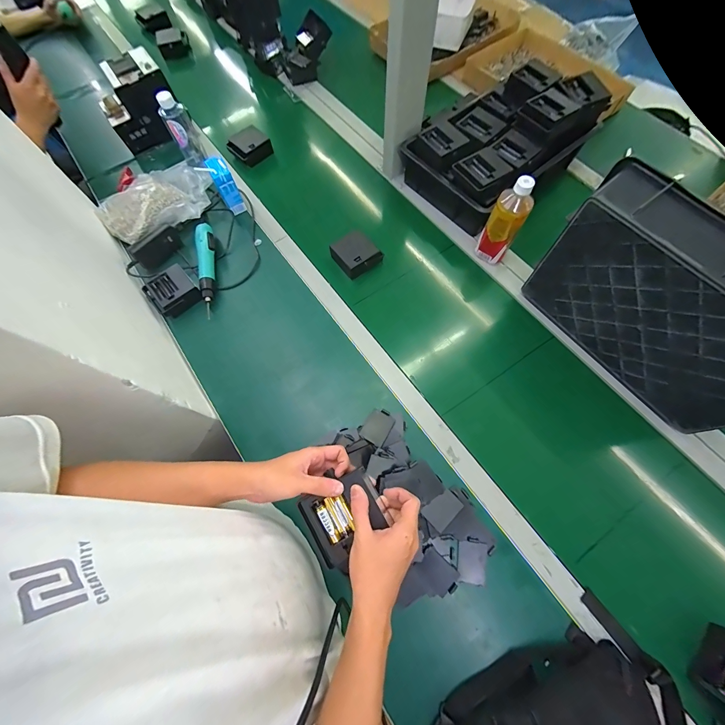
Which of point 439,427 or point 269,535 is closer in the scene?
point 269,535

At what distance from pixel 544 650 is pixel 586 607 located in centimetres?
9.3

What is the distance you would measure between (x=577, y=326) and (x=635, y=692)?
0.540 meters

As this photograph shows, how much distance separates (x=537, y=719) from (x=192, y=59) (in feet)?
6.194

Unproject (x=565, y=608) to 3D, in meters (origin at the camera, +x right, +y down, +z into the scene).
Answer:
(0.308, 0.374, 0.485)

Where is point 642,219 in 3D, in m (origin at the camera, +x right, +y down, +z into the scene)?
(0.382, -0.195, 0.437)

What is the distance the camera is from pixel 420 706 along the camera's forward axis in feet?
1.512

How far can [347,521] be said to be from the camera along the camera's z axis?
1.279 ft

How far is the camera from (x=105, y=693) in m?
0.167

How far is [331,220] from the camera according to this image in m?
1.045

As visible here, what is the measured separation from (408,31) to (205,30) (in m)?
1.360

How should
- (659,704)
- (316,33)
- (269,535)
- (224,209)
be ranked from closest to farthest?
(269,535)
(659,704)
(224,209)
(316,33)

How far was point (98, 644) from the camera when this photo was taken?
18.1 centimetres

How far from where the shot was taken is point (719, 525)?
617mm

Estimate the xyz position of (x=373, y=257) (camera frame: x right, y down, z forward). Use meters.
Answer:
(0.025, -0.233, 0.710)

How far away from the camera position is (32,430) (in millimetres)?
292

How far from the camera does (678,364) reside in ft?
1.639

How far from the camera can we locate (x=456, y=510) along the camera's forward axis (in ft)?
1.759

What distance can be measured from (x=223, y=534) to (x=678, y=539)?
66.0cm

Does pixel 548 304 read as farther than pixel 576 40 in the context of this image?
No

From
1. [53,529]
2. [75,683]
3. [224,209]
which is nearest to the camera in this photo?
[75,683]

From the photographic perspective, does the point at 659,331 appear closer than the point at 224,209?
Yes

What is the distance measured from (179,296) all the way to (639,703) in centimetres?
98.1
